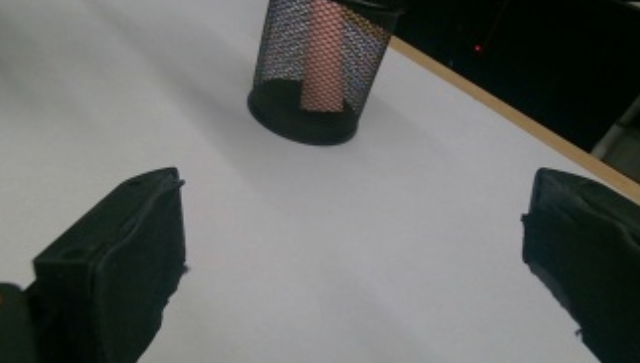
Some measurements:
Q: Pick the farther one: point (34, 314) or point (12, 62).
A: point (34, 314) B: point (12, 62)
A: B: point (12, 62)
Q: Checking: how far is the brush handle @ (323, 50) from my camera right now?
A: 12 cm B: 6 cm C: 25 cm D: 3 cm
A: C: 25 cm
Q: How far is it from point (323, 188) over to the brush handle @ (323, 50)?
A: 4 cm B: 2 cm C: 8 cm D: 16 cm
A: C: 8 cm
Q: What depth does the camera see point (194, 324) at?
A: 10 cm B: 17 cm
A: B: 17 cm
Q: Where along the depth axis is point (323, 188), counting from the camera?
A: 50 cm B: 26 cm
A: B: 26 cm
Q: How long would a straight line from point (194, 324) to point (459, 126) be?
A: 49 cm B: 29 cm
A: B: 29 cm
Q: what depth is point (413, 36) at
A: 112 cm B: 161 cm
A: B: 161 cm
